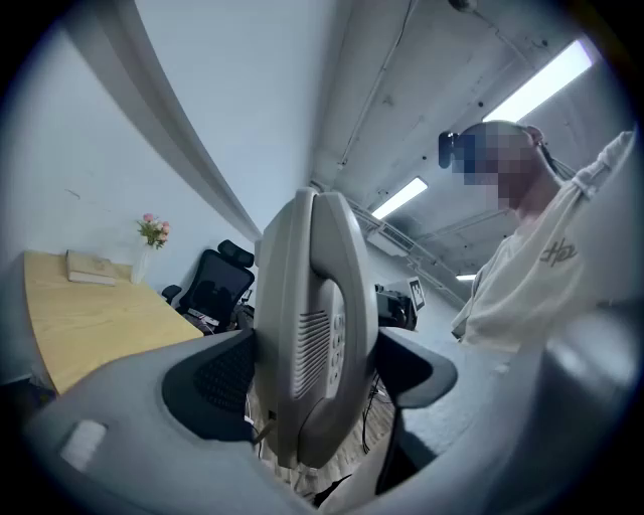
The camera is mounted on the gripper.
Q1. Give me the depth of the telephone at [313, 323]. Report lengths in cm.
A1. 9.5 cm

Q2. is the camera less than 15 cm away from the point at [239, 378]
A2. yes

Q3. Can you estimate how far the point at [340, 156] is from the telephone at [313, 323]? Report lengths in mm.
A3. 2855 mm

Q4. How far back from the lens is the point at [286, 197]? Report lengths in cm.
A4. 225.7 cm

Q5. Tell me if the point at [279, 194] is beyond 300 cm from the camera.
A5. no

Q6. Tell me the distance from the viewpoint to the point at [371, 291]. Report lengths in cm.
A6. 8.7 cm

